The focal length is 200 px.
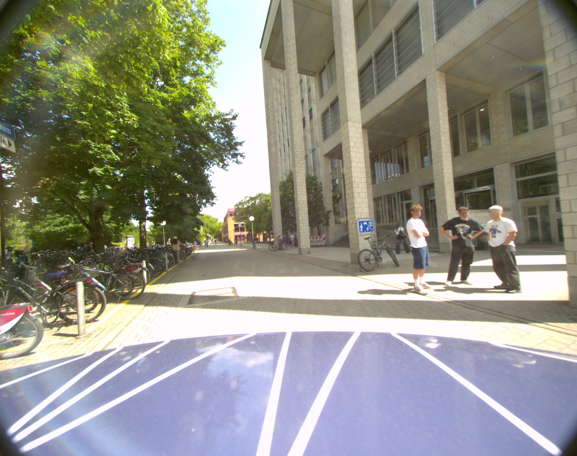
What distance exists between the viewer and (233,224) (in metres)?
71.6

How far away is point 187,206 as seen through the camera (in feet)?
38.0

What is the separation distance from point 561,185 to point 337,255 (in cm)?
947

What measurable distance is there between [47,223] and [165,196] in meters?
20.7

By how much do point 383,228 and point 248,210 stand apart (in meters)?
39.3

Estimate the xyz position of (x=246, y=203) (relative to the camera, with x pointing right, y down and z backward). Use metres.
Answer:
(-12.32, -7.57, -57.24)

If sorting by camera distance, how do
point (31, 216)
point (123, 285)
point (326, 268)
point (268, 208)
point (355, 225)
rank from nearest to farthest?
point (123, 285)
point (355, 225)
point (326, 268)
point (31, 216)
point (268, 208)

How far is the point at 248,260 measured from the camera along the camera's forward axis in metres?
13.1

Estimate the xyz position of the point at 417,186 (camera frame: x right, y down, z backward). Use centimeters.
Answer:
(1049, -362, -1658)

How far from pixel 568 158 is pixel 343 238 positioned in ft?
55.4

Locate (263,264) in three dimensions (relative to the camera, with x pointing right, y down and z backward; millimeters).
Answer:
(-1356, 1807, -10579)

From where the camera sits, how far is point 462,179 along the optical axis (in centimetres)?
1482

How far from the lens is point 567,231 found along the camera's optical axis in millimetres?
3112

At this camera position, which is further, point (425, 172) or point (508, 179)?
point (425, 172)

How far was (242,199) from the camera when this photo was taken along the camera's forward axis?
59.1 m

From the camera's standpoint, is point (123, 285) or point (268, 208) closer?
point (123, 285)

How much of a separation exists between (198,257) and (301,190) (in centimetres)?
1099

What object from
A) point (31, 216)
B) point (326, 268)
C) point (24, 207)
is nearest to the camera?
point (326, 268)

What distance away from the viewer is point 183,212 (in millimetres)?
11362

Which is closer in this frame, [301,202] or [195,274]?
[195,274]

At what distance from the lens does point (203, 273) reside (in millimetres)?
8927

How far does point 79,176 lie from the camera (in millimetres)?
7523

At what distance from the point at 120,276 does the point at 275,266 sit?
5.86 m
